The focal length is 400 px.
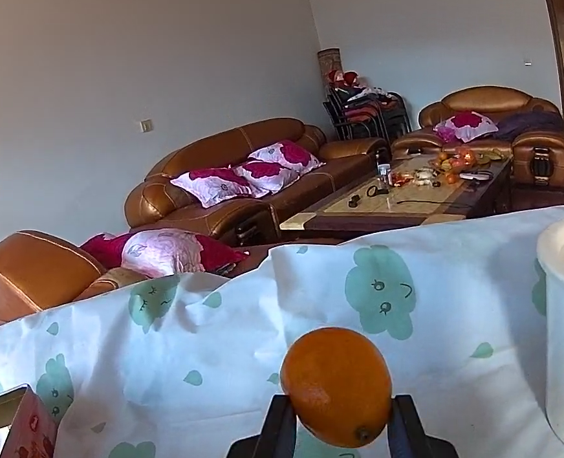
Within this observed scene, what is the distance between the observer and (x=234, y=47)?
3466 millimetres

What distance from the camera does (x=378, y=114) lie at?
149.35 inches

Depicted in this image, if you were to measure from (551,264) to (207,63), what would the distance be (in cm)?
354.4

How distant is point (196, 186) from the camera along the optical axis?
97.71 inches

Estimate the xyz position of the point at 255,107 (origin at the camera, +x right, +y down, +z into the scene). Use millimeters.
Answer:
(-267, -1152, 3648)

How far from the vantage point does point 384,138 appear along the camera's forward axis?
12.453ft

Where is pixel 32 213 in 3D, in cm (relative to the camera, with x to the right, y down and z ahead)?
(-158.2, -17.2, 216.0)

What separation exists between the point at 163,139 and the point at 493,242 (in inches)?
117.22

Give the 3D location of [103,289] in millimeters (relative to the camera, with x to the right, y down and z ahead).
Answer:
(-541, 159, 1106)

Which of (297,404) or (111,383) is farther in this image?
(111,383)

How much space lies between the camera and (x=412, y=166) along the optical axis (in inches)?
87.36

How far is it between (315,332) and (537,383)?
0.155m

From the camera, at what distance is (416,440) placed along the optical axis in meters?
0.080

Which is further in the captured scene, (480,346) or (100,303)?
(100,303)

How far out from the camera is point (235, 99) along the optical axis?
3.466m

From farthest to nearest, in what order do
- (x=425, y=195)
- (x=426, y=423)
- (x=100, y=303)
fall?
(x=425, y=195) → (x=100, y=303) → (x=426, y=423)

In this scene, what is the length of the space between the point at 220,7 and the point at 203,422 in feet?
12.665

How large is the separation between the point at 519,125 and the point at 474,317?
336.3 cm

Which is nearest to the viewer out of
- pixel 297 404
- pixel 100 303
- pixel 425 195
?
pixel 297 404

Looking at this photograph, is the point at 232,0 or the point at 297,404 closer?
the point at 297,404

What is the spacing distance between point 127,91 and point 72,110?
0.463m

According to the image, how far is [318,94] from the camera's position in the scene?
4367mm

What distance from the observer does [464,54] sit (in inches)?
139.71
